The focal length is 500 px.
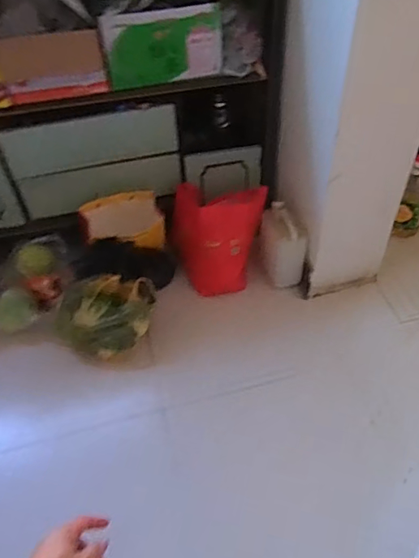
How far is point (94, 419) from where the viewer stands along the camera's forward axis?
1.446m

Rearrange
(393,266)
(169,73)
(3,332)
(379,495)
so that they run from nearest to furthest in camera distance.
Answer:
(379,495) < (169,73) < (3,332) < (393,266)

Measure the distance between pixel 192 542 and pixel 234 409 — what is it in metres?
0.362

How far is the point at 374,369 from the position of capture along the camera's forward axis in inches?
59.04

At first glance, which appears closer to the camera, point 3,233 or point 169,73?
point 169,73

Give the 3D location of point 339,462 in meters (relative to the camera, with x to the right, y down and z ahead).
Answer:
(0.364, 0.513, 1.353)

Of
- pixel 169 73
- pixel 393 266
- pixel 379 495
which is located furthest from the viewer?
pixel 393 266

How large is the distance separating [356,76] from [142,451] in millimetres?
1122

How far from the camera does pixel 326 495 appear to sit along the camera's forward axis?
51.98 inches

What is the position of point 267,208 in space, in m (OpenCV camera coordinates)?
(0.196, -0.233, 1.649)

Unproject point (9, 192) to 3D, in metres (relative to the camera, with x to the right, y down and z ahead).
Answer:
(-0.606, -0.262, 1.562)

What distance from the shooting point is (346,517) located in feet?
4.199

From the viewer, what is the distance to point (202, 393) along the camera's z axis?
1.465 m

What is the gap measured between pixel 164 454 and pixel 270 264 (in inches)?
27.31

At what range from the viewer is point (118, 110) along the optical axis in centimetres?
147.4

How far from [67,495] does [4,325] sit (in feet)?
1.859

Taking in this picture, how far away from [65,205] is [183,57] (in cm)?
58.7

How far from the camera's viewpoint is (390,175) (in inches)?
54.38

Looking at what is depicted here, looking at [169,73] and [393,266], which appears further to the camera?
[393,266]

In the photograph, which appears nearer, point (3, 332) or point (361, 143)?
point (361, 143)

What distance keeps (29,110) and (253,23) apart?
700mm

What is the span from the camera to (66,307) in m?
1.513

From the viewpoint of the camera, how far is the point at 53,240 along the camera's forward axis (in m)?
1.695
